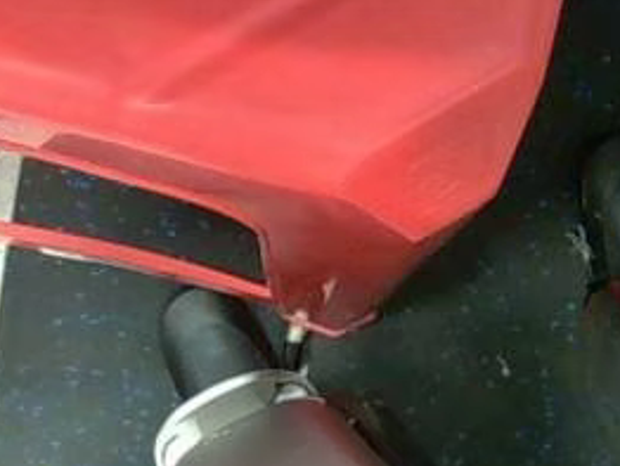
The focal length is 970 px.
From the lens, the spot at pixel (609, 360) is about 10.1 cm away.
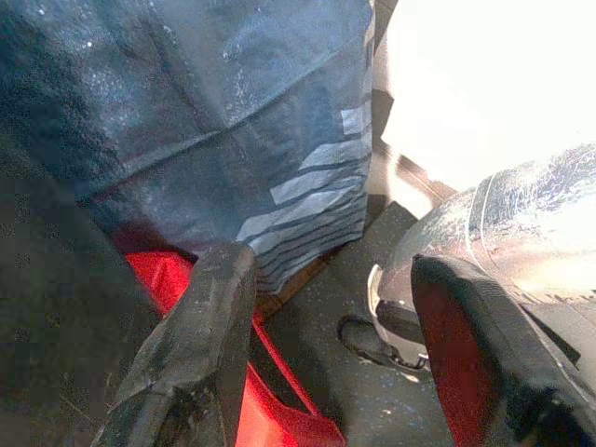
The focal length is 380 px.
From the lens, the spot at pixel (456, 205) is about 28.5 cm away.
